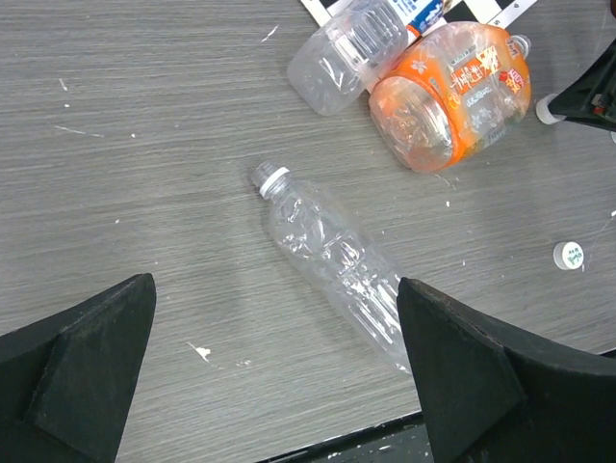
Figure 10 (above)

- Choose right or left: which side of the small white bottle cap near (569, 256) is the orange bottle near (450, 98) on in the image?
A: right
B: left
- B
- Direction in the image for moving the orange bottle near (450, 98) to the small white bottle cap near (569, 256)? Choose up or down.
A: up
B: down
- B
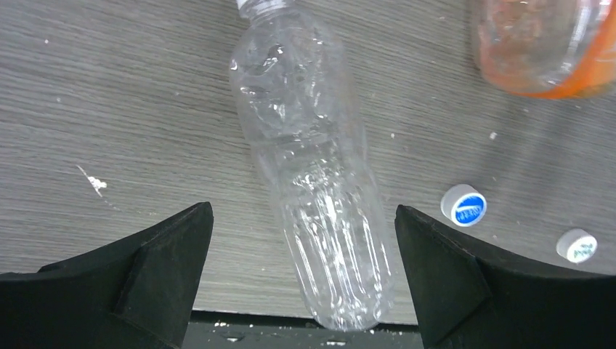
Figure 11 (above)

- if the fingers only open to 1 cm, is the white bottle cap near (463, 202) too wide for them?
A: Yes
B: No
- A
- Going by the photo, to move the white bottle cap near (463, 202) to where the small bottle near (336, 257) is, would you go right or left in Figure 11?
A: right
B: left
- B
